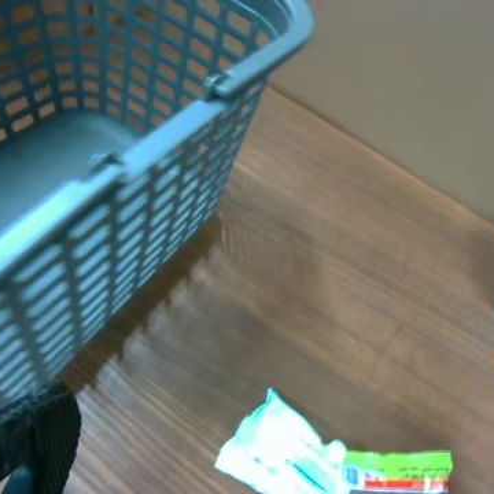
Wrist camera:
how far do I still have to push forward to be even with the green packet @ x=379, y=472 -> approximately 21.5 cm
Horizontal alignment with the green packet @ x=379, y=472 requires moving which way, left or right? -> right
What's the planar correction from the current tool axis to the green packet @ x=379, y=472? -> right: 6.9 cm, down: 30.7 cm
